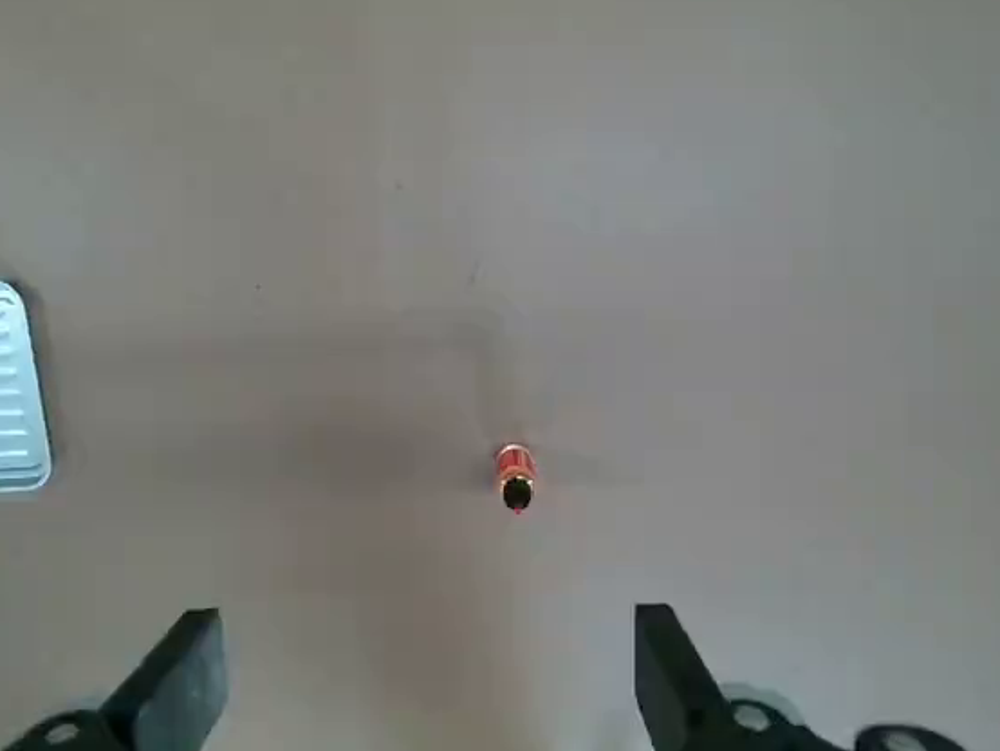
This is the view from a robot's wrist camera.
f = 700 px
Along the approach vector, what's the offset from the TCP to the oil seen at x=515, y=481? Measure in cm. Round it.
roughly 42 cm
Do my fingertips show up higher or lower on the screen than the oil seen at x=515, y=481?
lower
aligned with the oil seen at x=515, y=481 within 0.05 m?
no
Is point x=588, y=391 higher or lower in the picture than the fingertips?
higher
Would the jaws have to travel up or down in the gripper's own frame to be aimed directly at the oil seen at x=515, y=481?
down
